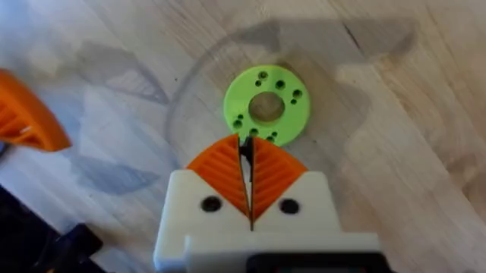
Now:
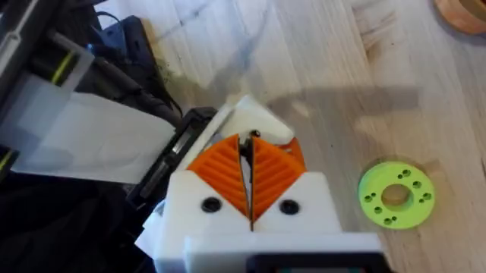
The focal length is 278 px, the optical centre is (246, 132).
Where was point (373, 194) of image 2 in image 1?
[242, 116]
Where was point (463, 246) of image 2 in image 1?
[363, 132]
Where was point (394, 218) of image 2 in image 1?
[274, 133]
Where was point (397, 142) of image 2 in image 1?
[244, 42]
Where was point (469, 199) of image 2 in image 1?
[349, 77]
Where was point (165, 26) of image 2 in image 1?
out of view
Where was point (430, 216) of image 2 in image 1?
[317, 114]
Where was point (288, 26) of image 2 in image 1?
out of view
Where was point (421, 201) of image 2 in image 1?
[295, 101]
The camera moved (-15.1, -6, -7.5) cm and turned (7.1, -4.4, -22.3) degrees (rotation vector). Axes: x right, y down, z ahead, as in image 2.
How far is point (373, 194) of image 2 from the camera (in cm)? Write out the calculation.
Same point in image 1: (242, 116)
Lens distortion: small
Corrected for the turn = (242, 116) rotated by (-7.1, 4.4, 22.3) degrees = (263, 153)
Disparity in x = 263 - 373 = -110 px
Pixels from centre = 263 - 246 = 17 px
Depth = (focal length * move right - pixels from centre * move ahead) / disparity = (278 * (-15.1) - 17 * (-7.5)) / (-110) = (-4197.8 - (-127.5)) / (-110) = -4070.3 / (-110) = 37.0 cm
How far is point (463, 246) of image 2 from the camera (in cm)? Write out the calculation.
Same point in image 1: (363, 132)
Lens distortion: small
Corrected for the turn = (363, 132) rotated by (-7.1, 4.4, 22.3) degrees = (375, 218)
Disparity in x = 375 - 463 = -88 px
Pixels from centre = 375 - 246 = 129 px
Depth = (focal length * move right - pixels from centre * move ahead) / disparity = (278 * (-15.1) - 129 * (-7.5)) / (-88) = (-4197.8 - (-967.5)) / (-88) = -3230.3 / (-88) = 36.7 cm
